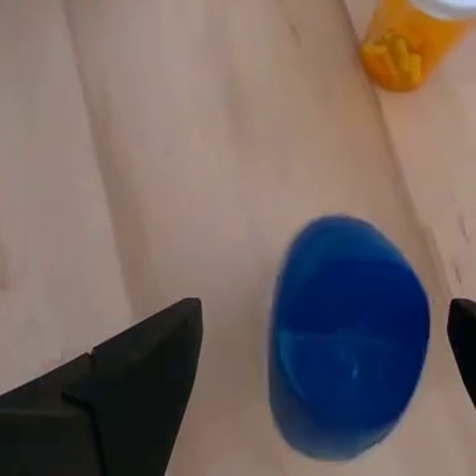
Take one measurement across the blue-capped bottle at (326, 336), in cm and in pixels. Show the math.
Actual size ≈ 4.0 cm
Edges: (271, 330), (427, 348)
Apparent size = √((427 − 271)² + (348 − 330)²) = 157 px
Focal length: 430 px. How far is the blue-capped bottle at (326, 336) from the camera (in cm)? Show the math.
Distance from the camera = focal length × actual size / apparent size = 430 × 4.0 / 157 = 11.0 cm
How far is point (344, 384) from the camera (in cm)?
10.2
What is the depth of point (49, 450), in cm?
4.9
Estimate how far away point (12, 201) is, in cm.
18.9
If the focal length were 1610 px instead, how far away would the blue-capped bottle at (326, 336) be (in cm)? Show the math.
Distance from the camera = focal length × actual size / apparent size = 1610 × 4.0 / 157 = 41.0 cm
